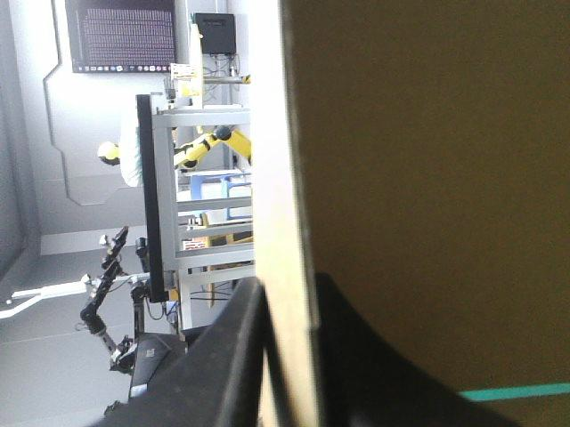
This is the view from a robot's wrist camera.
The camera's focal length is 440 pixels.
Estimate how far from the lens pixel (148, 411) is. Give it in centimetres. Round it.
Approx. 6 cm.
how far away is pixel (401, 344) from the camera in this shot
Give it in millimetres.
Approx. 147 mm.
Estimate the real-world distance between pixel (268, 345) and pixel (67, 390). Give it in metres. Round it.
Approx. 3.85 m.
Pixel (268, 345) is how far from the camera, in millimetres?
Approx. 107 mm.
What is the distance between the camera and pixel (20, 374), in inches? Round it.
Approx. 133 in.
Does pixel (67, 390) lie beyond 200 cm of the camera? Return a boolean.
True
